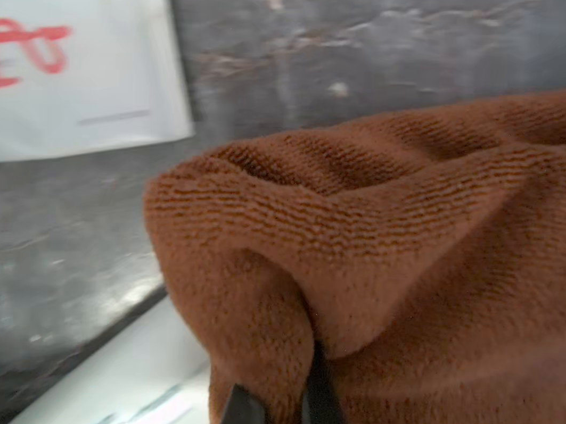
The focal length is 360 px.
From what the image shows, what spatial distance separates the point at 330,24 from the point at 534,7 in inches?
2.30

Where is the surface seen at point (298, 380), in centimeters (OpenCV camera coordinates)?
(0.3, 3.3, 8.0)

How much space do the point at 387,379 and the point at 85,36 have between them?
0.387 ft

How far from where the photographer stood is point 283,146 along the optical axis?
9.2 cm

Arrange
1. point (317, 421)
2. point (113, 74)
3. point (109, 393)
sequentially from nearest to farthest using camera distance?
point (317, 421) → point (113, 74) → point (109, 393)

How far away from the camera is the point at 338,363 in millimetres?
96

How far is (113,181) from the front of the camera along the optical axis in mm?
112

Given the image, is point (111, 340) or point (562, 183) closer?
point (562, 183)

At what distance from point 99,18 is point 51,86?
0.024m

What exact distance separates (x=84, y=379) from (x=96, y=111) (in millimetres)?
84

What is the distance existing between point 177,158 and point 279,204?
47 millimetres

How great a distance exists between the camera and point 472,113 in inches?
3.88

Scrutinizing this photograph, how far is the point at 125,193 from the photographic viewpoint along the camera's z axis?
11.3cm

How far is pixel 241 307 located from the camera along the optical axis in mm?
80

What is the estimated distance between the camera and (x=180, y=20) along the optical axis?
0.099 m

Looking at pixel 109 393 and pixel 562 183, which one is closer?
pixel 562 183

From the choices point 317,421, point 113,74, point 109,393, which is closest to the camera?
point 317,421

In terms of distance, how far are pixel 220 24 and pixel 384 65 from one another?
4.9 cm

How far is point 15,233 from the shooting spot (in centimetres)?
11.7

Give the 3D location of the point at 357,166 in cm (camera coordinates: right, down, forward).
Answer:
(2.0, -1.2, 9.5)

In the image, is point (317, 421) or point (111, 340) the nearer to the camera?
point (317, 421)

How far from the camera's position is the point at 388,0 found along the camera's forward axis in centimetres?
9.8

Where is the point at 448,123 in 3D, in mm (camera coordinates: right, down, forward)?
(46, -23, 98)
